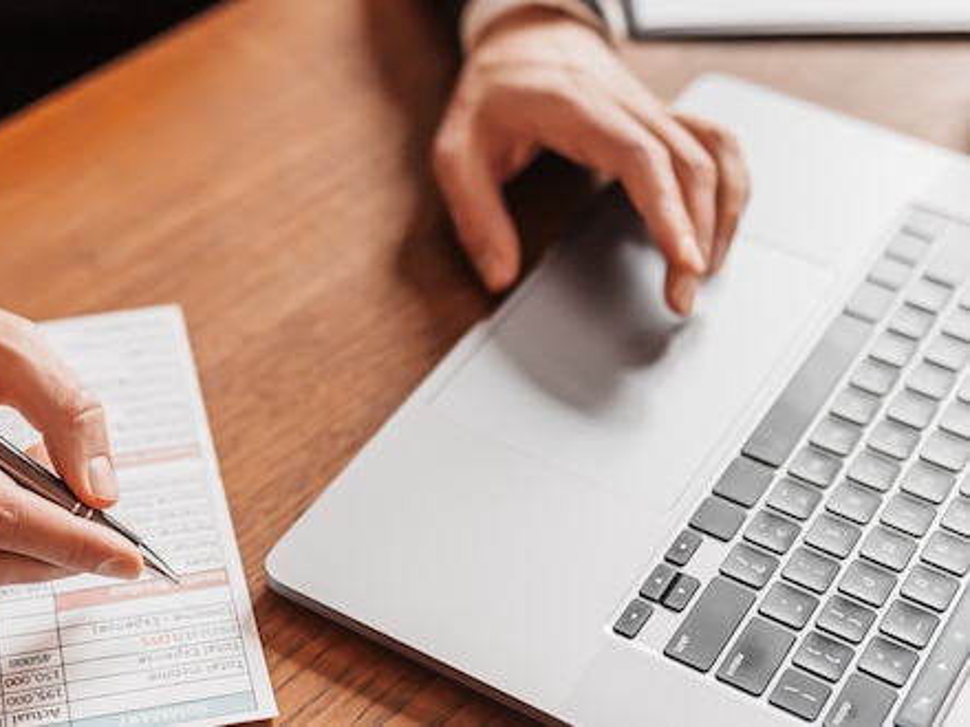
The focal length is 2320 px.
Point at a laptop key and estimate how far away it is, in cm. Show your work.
Position in the image: (807, 391)
Opposite edges: (757, 459), (858, 320)
Size in pixels = √((858 − 757)² + (459 − 320)²) = 172 px
Physical size ≈ 6.4 cm
Depth = focal length × physical size / size in pixels = 2320 × 6.4 / 172 = 86.3 cm
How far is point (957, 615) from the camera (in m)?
0.782
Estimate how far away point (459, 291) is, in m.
0.933
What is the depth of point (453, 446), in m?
0.854
